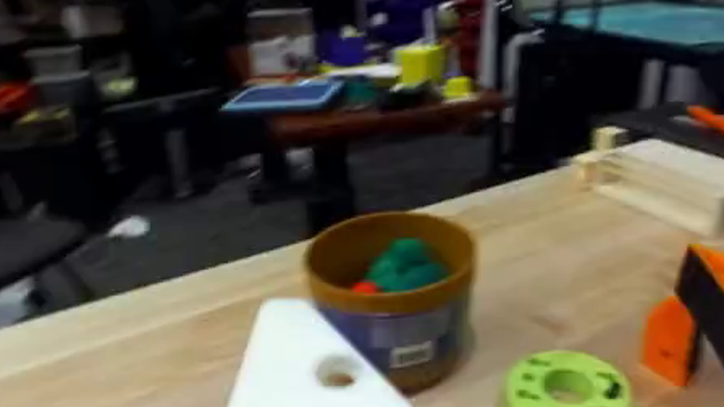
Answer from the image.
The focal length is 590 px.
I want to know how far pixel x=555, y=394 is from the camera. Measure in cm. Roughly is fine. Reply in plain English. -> Pixel x=555, y=394 sits about 43 centimetres away.
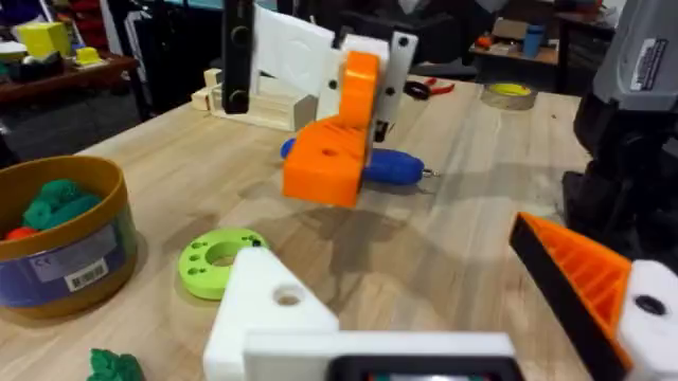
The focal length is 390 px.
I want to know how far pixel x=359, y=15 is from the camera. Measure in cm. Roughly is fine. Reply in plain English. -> Pixel x=359, y=15 sits about 30 centimetres away.
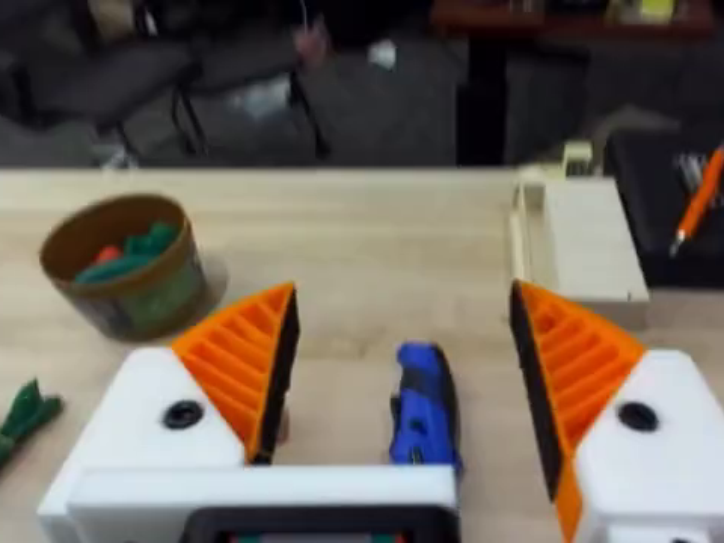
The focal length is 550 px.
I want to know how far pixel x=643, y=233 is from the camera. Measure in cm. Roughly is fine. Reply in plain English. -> Pixel x=643, y=233 sits about 53 centimetres away.
